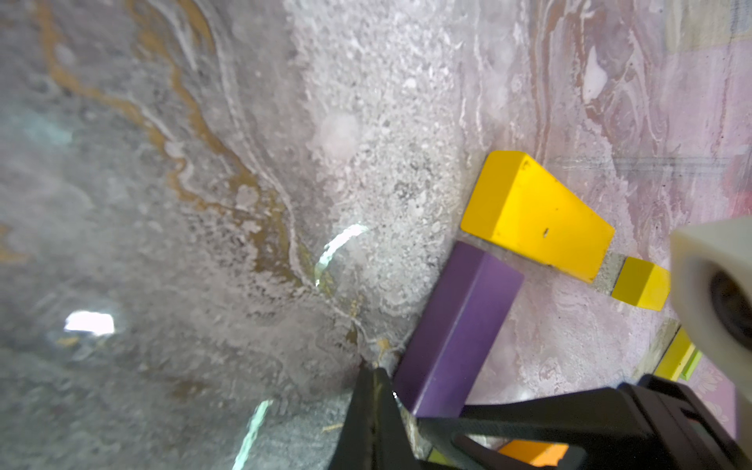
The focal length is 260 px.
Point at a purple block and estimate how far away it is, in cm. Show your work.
Position in the image: (479, 284)
Opposite edges: (417, 416), (492, 255)
Size in pixels = sqrt((492 - 417)^2 + (416 - 255)^2) = 178 px
Real size: about 5.9 cm
Depth = focal length * real size / size in pixels = 260 * 5.9 / 178 = 8.6 cm
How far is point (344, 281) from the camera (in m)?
0.084
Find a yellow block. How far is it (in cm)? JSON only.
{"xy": [523, 212], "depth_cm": 9.3}
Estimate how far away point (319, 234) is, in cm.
7.6
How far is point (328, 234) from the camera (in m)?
0.078
